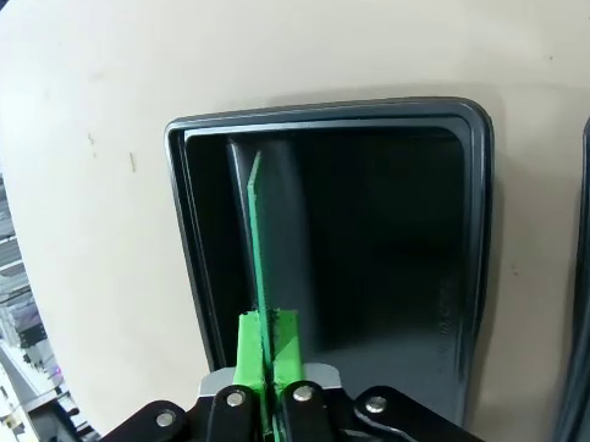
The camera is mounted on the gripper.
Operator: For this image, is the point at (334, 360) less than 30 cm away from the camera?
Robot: yes
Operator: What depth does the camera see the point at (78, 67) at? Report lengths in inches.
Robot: Depth: 11.3 in.
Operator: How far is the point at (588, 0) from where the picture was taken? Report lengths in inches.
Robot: The point at (588, 0) sits about 3.9 in away.
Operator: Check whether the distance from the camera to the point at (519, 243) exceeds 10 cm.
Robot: yes
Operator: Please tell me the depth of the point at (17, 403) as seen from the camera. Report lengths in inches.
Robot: The camera is 70.3 in from the point at (17, 403).
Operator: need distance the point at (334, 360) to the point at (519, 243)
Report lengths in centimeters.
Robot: ~10.8 cm
